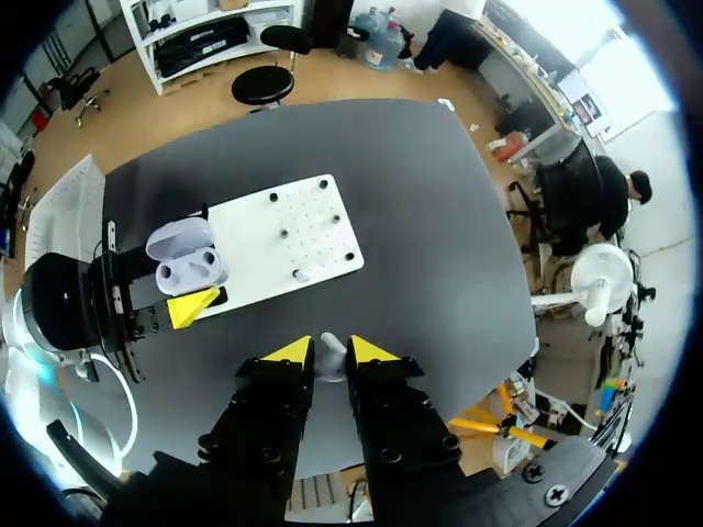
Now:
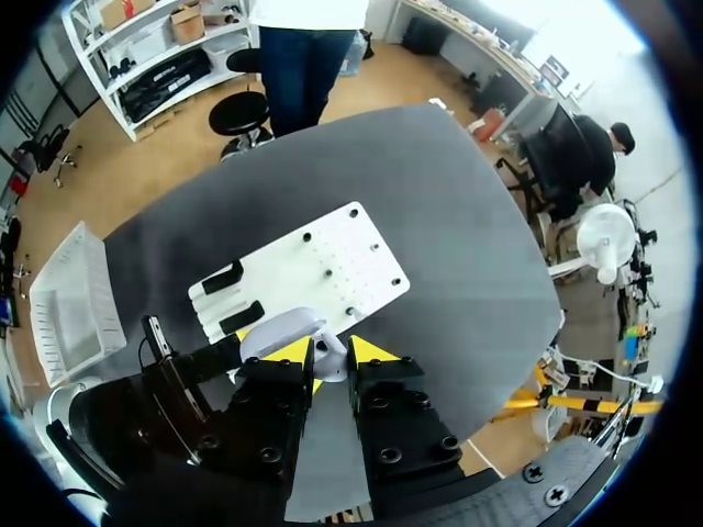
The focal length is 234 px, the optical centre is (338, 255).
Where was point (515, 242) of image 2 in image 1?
[497, 253]
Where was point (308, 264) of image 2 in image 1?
[268, 222]
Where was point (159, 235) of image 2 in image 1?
[152, 177]
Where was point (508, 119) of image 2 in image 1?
[530, 144]
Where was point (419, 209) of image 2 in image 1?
[394, 194]
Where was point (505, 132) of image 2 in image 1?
[525, 157]
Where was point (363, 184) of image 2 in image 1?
[342, 161]
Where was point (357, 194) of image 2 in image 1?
[335, 169]
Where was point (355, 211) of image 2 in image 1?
[325, 182]
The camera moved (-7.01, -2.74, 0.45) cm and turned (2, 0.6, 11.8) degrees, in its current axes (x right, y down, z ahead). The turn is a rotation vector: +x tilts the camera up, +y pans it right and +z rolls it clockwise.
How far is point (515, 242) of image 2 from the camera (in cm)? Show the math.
In image 1: (497, 253)
Lens distortion: too large to triangulate
Depth ≈ 40.0 cm
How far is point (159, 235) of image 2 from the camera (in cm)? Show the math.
In image 1: (152, 177)
Lens distortion: too large to triangulate
Depth ≈ 31.1 cm
